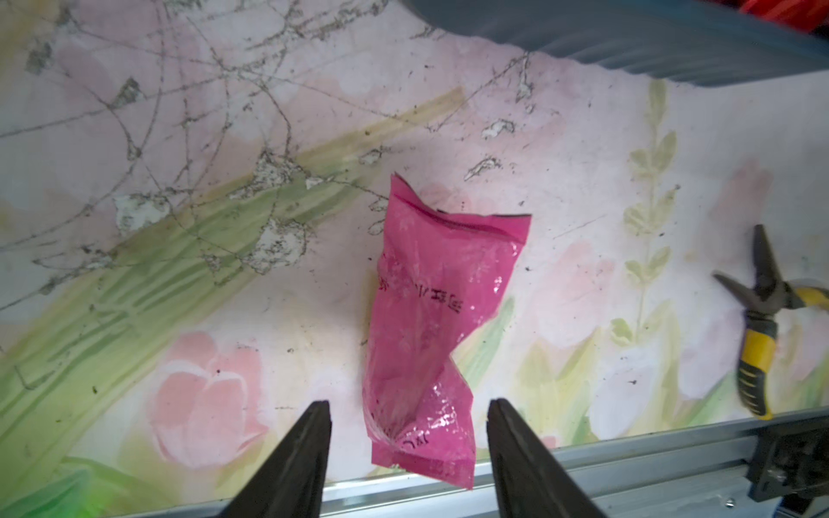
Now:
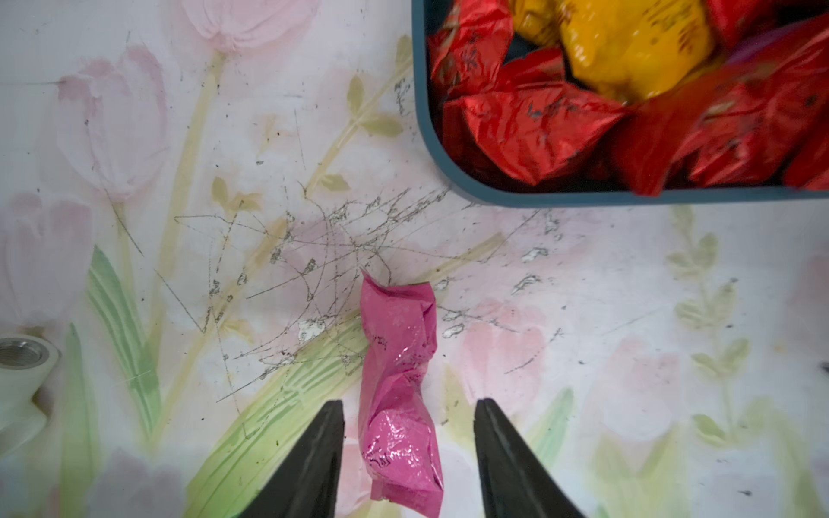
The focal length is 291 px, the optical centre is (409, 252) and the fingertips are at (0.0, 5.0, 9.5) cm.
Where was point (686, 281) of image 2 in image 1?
[640, 184]
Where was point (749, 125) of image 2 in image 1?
out of view
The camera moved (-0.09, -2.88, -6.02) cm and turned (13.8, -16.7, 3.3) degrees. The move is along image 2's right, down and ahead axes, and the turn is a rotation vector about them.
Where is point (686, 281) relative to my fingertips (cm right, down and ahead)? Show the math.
In image 1: (640, 184)
Lens distortion: small
Without the rotation = (640, 184) rotated by (-13.8, 16.7, -3.3) degrees = (806, 225)
Disparity in x = 806 - 686 = 120 px
Pixels from centre = 806 - 409 = 397 px
Depth = (focal length × move right - pixels from centre × move ahead) / disparity = (291 × (-0.09) - 397 × (-6.02)) / 120 = (-26.19 - (-2389.94)) / 120 = 2363.75 / 120 = 19.7 cm
Right of the camera ≈ 18.9 cm
Down from the camera ≈ 1.9 cm
Offset = (right, down, depth) - fingertips = (18.9, 1.9, 19.7) - (0.0, 5.0, 9.5) = (18.9, -3.1, 10.2) cm
Between the fingers? no
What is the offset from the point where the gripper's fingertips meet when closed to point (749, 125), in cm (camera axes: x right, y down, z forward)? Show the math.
In image 1: out of view, so can't triangulate
Depth ≈ 12.8 cm
Right of the camera ≈ 15.1 cm
Down from the camera ≈ -5.2 cm
Offset = (right, down, depth) - fingertips = (15.1, -5.2, 12.8) - (0.0, 5.0, 9.5) = (15.1, -10.2, 3.3) cm
Between the fingers? no
